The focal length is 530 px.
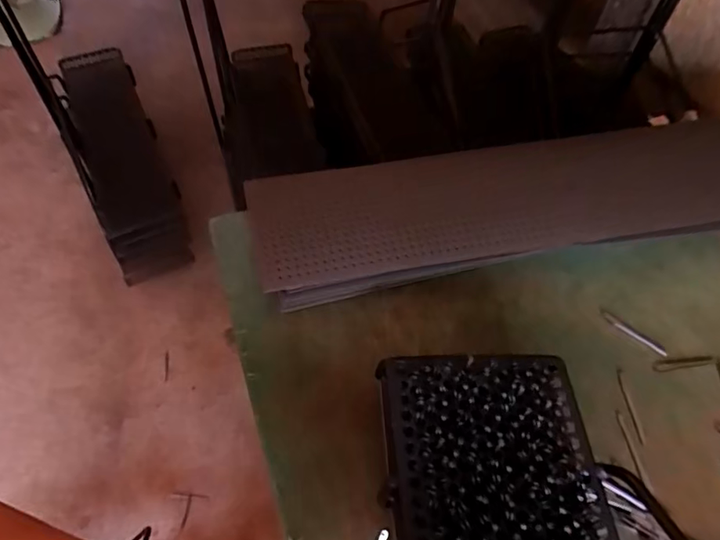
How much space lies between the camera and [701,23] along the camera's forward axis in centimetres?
118.0

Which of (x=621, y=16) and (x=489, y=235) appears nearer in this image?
(x=489, y=235)

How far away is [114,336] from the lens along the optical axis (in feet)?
3.641

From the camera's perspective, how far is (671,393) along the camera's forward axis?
50.0cm

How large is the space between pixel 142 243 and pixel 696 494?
0.953m

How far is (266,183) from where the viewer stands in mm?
565

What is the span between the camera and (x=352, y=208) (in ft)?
1.781

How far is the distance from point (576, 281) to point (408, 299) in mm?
185

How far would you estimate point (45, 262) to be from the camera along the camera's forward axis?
119.3 cm

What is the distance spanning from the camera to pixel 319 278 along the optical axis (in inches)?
19.60

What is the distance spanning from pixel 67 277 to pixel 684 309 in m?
1.177

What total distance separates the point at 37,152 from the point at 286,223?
1.077m

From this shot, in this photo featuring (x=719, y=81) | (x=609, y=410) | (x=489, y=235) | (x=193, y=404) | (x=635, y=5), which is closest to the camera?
(x=609, y=410)

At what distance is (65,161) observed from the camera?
50.95 inches

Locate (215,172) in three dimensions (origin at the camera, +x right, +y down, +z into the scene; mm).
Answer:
(-369, -248, 1369)

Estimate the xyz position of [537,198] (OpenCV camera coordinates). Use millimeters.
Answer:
(186, -75, 560)

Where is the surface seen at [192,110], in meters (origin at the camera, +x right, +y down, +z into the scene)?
(-0.446, -0.425, 1.427)

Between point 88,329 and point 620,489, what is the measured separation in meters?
1.046

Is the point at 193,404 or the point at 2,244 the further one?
the point at 2,244

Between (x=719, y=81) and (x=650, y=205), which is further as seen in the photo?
(x=719, y=81)

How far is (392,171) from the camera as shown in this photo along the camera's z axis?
569 millimetres

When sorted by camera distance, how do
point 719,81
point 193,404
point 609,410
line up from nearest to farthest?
point 609,410 → point 193,404 → point 719,81

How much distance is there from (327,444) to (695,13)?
1323 millimetres
